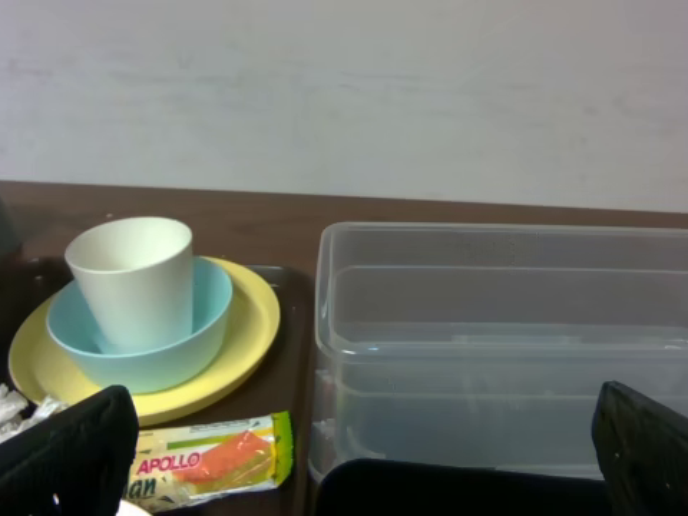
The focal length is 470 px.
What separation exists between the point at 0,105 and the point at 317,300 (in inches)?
22.18

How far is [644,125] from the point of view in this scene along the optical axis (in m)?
0.555

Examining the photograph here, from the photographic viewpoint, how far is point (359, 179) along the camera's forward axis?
1.987 feet

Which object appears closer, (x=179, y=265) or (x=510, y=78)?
(x=179, y=265)

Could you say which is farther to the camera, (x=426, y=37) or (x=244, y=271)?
(x=426, y=37)

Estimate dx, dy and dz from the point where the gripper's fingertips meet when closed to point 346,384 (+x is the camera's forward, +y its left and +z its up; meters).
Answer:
(0.135, 0.001, -0.028)

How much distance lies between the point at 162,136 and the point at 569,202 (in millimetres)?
534

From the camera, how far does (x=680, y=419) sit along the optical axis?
0.071m

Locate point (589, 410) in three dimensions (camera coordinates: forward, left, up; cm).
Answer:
(24.4, -13.1, -8.2)

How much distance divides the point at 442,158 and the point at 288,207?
20.3 cm

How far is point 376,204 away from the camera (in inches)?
23.73

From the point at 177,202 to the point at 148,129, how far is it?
9.7cm

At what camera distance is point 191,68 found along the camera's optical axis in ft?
1.781

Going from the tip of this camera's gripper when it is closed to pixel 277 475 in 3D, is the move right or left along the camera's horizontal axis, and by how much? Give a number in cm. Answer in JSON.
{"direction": "left", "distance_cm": 3.9}

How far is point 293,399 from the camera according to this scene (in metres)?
0.310

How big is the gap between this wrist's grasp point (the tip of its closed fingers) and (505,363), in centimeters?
14.7

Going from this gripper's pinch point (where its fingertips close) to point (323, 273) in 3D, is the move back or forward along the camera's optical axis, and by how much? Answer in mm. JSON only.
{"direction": "forward", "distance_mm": 167}

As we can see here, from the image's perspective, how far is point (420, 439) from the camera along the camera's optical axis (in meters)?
0.257

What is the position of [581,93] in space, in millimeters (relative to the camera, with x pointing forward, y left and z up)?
(539, -281, 194)

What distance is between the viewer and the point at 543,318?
382 mm

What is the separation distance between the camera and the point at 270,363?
34.0 cm

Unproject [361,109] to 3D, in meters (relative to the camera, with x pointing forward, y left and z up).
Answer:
(0.559, -0.022, 0.179)

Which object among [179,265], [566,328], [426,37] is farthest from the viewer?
[426,37]

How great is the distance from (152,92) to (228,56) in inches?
4.12

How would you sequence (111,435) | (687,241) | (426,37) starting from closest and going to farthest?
1. (111,435)
2. (687,241)
3. (426,37)

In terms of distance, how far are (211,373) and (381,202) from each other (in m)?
0.353

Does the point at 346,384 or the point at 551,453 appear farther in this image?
the point at 551,453
